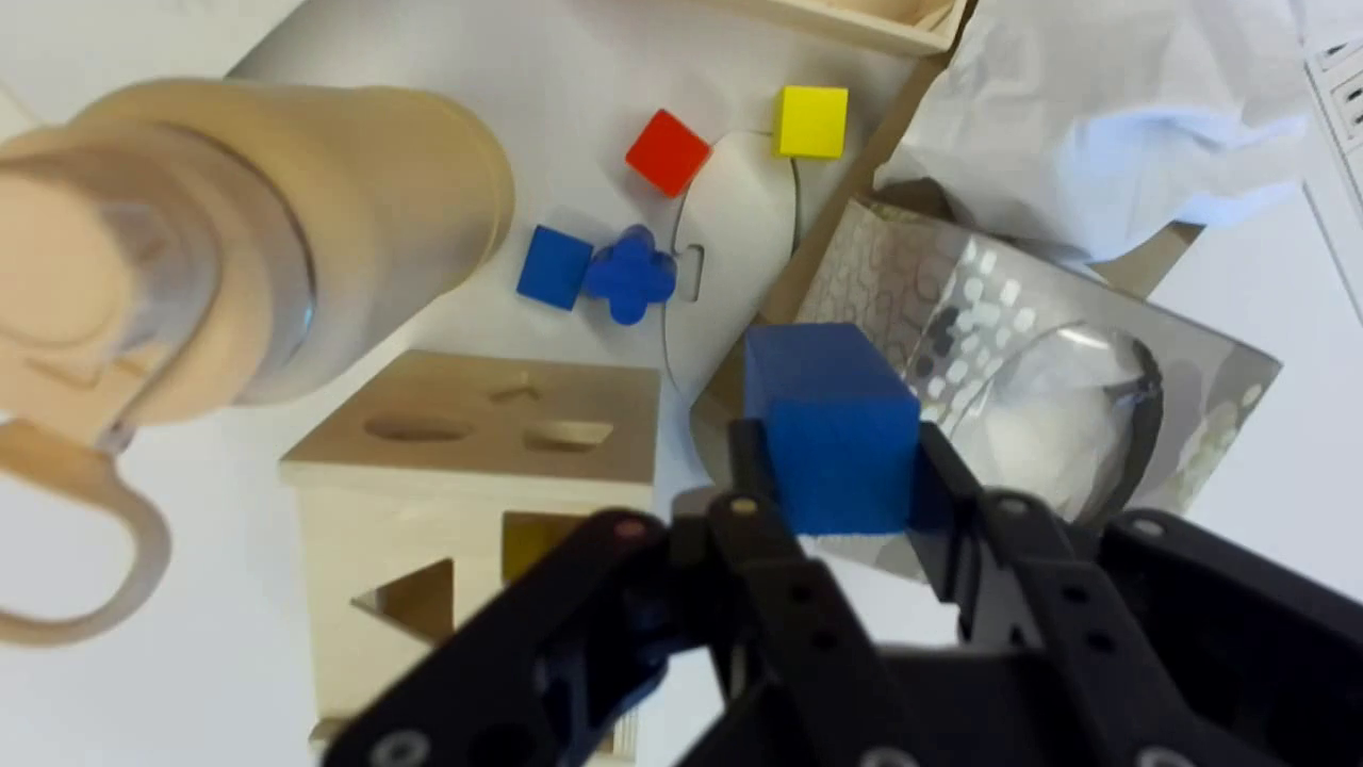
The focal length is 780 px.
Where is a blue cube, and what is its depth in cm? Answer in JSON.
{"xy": [556, 268], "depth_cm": 38.9}
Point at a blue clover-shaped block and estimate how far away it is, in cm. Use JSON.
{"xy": [630, 273], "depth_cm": 36.9}
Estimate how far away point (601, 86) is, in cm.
37.2
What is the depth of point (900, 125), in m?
0.352
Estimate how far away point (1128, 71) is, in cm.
29.4
